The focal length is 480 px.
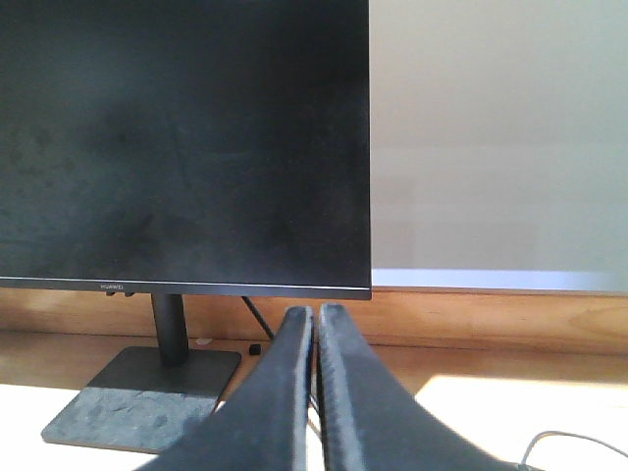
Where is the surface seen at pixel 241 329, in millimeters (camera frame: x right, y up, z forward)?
(-104, -158, 704)

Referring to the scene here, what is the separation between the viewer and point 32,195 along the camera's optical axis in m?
0.50

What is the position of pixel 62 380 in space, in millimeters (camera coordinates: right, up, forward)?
(-326, -208, 637)

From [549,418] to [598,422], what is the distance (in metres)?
0.05

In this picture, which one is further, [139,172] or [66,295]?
[66,295]

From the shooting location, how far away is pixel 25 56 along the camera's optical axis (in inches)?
18.40

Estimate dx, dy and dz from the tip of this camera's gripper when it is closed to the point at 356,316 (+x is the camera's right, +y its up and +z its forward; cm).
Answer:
(5.9, -10.4, 55.3)

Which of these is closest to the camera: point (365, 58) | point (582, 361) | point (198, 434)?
point (198, 434)

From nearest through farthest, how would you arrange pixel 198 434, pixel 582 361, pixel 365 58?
pixel 198 434 → pixel 365 58 → pixel 582 361

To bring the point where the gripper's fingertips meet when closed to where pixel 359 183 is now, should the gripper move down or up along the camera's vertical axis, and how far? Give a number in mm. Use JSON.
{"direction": "up", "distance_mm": 64}

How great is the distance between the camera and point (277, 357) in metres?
0.09

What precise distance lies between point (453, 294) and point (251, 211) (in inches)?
12.55

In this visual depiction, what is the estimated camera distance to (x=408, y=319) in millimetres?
663

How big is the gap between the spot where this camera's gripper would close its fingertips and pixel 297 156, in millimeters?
337

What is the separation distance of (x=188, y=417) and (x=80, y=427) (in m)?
0.12

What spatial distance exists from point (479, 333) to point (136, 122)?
0.50m

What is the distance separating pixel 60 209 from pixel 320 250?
10.67 inches

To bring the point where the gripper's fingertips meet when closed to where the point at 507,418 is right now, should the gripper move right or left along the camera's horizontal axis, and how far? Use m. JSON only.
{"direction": "right", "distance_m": 0.211}

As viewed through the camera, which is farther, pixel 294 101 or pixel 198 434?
pixel 294 101

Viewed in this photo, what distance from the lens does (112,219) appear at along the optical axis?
49.5 centimetres

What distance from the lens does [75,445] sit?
0.52 metres

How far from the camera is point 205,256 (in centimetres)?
48.8

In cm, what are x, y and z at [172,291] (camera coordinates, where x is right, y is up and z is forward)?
(-14.6, -7.5, 50.4)

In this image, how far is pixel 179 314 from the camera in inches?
24.89

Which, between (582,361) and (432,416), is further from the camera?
(582,361)

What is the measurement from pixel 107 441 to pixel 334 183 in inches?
14.22

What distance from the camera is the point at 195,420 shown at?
1.756 feet
